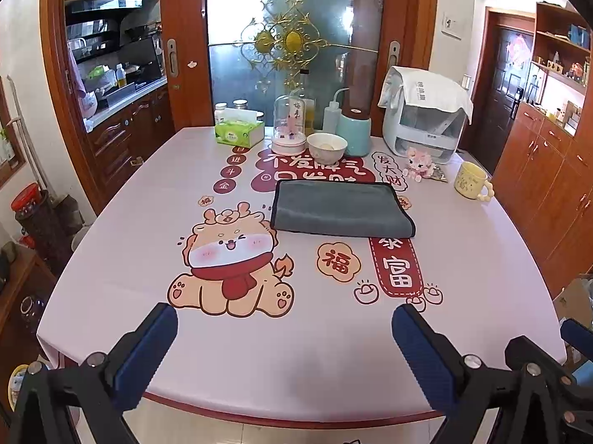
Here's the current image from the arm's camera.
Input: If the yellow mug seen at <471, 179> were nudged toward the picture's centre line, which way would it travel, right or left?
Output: left
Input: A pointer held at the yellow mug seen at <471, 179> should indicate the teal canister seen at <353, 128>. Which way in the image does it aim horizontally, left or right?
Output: left
